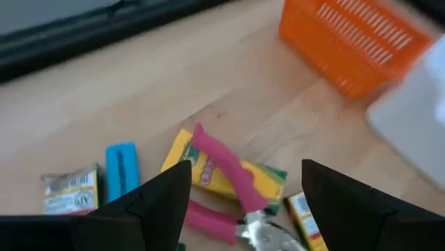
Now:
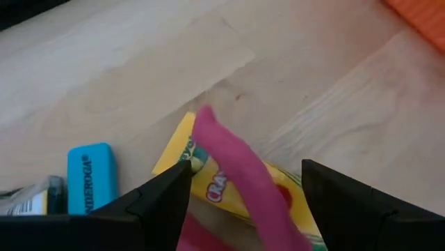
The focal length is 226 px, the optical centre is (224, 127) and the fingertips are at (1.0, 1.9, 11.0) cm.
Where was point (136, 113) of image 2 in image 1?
[149, 125]
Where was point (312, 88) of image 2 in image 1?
[267, 111]
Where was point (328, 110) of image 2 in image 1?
[278, 125]
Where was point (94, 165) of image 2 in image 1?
[125, 157]
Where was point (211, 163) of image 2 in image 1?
[202, 158]
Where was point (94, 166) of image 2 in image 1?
[125, 157]
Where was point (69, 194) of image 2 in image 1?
[108, 176]
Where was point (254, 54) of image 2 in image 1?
[228, 89]
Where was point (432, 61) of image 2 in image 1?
[338, 97]
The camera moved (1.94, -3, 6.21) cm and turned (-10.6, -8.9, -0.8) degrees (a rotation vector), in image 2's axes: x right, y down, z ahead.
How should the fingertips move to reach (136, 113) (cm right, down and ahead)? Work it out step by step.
Same point in image 1: (149, 125)
Lens distortion: small
With the camera's turn undone = (149, 125) rotated by (10.6, 8.9, 0.8) degrees = (186, 83)
Shift in x = 186 - 136 = 50 px
Pixels from centre = 186 - 224 = -38 px
Depth = (focal length * move right - pixels from centre * move ahead) / shift = (226 * 1.94 - (-38) * 6.21) / 50 = (438.44 - (-235.98)) / 50 = 674.42 / 50 = 13.5 cm
Right of the camera = (x - centre x) * depth / focal length = (136 - 224) * 13.5 / 226 = -5.3 cm
Down from the camera = (y - centre y) * depth / focal length = (113 - 127) * 13.5 / 226 = -0.8 cm
From the fingertips = (right, down, depth) - fingertips = (-5.3, -0.8, 13.5) - (1.0, 1.9, 11.0) = (-6.3, -2.7, 2.5) cm
Would closing now pinch that exact spot? no
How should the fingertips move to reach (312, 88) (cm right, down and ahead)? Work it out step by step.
Same point in image 1: (267, 111)
Lens distortion: small
With the camera's turn undone = (267, 111) rotated by (10.6, 8.9, 0.8) degrees = (307, 67)
Shift in y = 67 - 88 = -21 px
Pixels from centre = 67 - 127 = -60 px
Depth = (focal length * move down - pixels from centre * move ahead) / shift = (226 * (-3) - (-60) * 6.21) / (-21) = (-678 - (-372.6)) / (-21) = -305.4 / (-21) = 14.5 cm
Right of the camera = (x - centre x) * depth / focal length = (312 - 224) * 14.5 / 226 = 5.6 cm
Down from the camera = (y - centre y) * depth / focal length = (88 - 127) * 14.5 / 226 = -2.5 cm
From the fingertips = (right, down, depth) - fingertips = (5.6, -2.5, 14.5) - (1.0, 1.9, 11.0) = (4.6, -4.4, 3.5) cm
Would closing now pinch that exact spot? no
